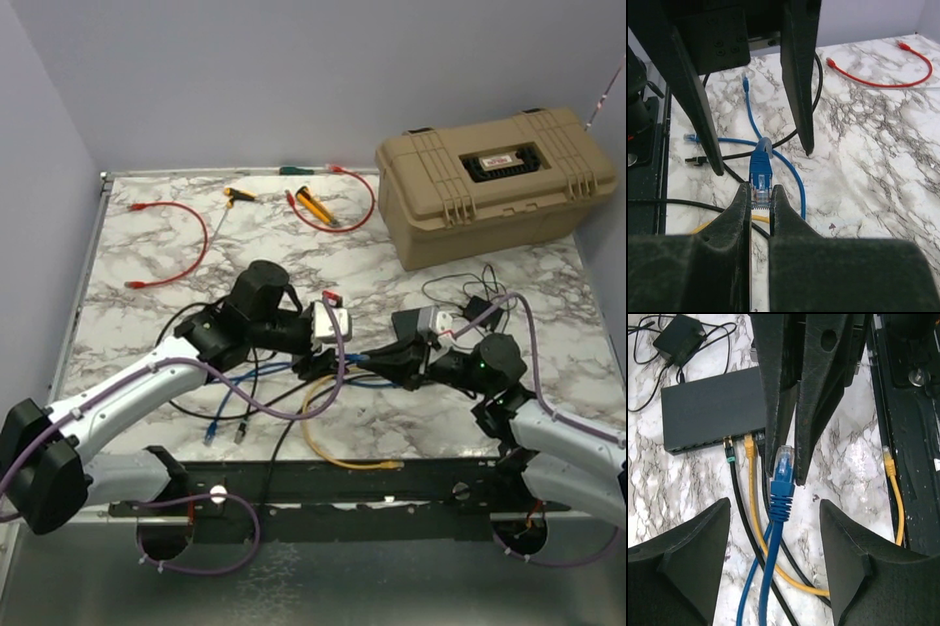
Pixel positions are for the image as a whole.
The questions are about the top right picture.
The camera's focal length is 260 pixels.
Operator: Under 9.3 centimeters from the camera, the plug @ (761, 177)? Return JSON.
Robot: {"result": false}
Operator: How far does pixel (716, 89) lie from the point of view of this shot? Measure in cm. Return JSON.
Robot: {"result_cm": 56.1}
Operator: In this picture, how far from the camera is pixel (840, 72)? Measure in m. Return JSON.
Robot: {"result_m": 0.603}
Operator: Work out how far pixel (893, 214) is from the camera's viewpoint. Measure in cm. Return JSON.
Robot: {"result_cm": 33.8}
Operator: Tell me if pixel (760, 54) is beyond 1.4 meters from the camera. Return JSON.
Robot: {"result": false}
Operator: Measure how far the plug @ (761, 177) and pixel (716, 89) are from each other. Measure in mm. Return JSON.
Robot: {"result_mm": 469}
